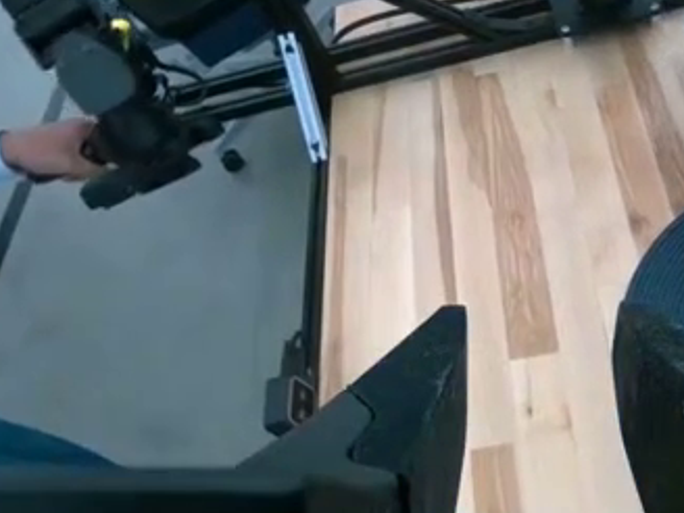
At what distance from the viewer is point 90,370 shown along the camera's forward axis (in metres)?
1.932

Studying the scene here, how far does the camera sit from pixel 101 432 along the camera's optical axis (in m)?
1.812

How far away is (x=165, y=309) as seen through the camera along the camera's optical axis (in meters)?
1.942

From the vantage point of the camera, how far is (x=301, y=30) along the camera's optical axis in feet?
2.691

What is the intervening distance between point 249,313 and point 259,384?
20.6cm

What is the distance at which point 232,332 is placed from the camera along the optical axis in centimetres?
180.7

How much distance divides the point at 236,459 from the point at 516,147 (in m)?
1.137

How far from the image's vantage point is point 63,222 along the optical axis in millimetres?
2305

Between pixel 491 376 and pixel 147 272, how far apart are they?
5.208 ft

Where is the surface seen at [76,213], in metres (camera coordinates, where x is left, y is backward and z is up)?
(0.814, -2.308, 0.139)

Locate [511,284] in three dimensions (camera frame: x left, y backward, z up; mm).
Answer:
(-165, -641, -28)

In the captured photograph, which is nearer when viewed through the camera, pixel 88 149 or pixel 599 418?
pixel 599 418

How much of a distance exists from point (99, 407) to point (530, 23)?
149.8 centimetres

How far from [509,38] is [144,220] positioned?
1.580 metres

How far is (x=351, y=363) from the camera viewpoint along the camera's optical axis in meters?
0.671

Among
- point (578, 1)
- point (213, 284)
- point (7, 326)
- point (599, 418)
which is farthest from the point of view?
point (7, 326)

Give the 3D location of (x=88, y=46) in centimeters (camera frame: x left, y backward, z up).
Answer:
(21.5, -62.7, 18.3)

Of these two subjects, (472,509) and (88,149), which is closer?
(472,509)

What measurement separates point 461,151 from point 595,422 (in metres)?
0.343

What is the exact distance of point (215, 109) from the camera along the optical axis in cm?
94.9

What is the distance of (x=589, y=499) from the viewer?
51.8cm

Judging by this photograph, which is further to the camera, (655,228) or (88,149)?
(88,149)

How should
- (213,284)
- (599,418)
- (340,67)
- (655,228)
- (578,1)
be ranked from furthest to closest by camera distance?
(213,284), (340,67), (578,1), (655,228), (599,418)
